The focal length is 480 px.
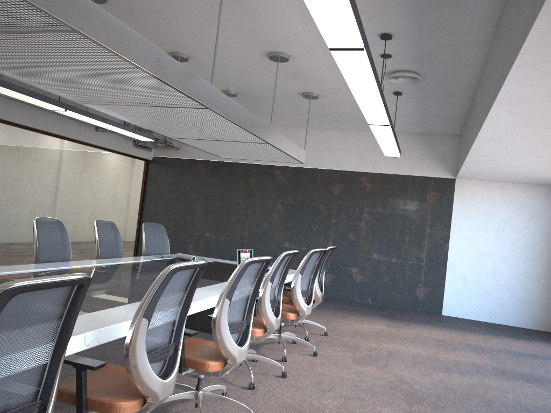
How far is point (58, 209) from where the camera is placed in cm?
845

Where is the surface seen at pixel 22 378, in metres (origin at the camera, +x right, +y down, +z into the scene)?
(-0.88, 0.60, 1.67)

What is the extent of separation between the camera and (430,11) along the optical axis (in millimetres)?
4116

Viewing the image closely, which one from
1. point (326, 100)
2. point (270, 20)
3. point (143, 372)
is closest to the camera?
point (143, 372)

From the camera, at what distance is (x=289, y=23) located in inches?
185

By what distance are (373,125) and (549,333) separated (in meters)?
5.87

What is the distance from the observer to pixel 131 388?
8.20 feet

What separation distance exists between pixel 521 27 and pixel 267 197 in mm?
7395

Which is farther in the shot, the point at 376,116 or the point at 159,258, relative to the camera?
the point at 159,258

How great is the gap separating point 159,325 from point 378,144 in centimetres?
756

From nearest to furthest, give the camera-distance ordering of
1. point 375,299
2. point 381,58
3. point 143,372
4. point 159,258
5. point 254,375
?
point 143,372, point 254,375, point 381,58, point 159,258, point 375,299

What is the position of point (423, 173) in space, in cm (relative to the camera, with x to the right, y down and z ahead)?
(281, -62, 906)

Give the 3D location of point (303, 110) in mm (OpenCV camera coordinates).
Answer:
(482, -1670, 8297)

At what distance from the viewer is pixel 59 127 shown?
8124 mm

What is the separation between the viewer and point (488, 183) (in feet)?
28.6

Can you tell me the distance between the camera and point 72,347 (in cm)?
229

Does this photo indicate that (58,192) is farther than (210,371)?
Yes

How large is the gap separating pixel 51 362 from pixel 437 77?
5365 millimetres

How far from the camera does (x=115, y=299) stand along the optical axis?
328 cm

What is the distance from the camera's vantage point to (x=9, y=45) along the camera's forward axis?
9.84ft

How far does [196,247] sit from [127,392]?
26.3 ft

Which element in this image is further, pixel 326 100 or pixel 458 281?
pixel 458 281

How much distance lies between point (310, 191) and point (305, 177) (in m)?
0.30
